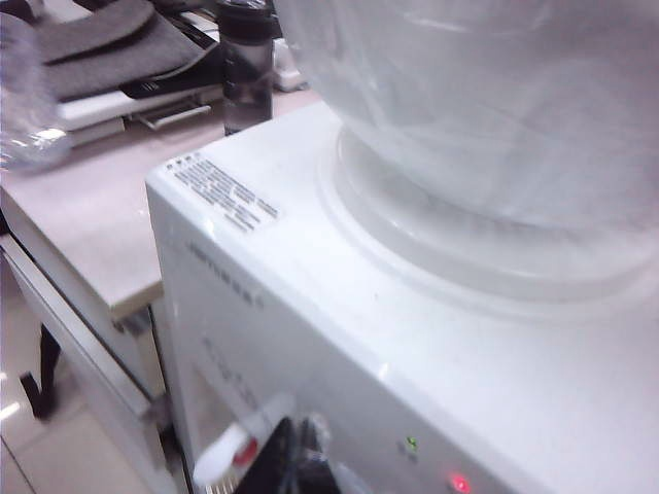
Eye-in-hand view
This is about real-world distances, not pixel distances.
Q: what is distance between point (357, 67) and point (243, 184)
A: Best guess: 12.7 cm.
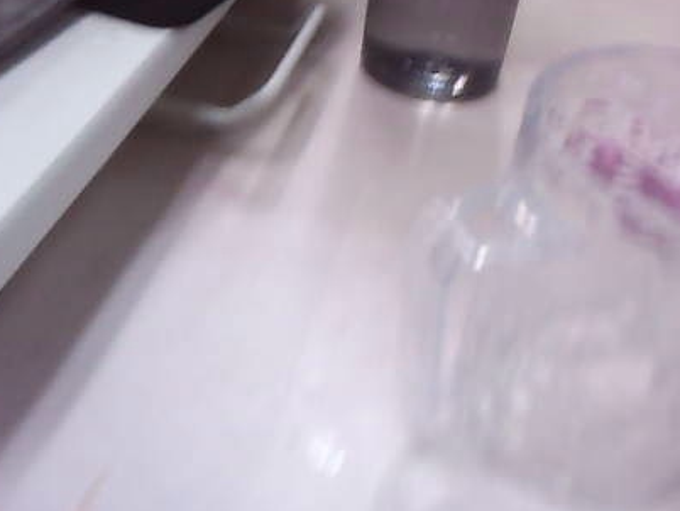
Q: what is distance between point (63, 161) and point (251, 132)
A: Best guess: 13.4 cm.
